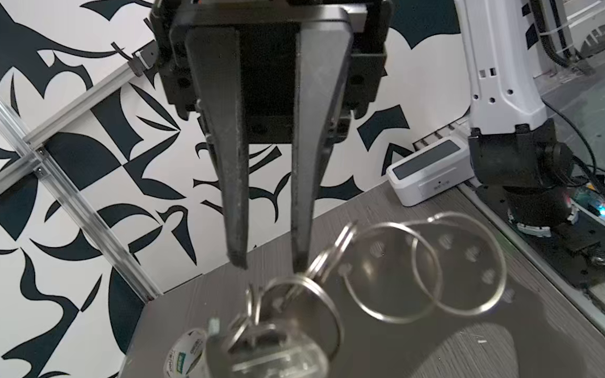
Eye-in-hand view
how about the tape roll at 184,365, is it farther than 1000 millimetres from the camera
Nope

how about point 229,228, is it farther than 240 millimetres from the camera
Nope

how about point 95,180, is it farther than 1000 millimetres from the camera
Nope

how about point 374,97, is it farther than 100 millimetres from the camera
Yep

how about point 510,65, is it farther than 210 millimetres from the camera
Yep

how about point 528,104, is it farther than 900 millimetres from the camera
Nope

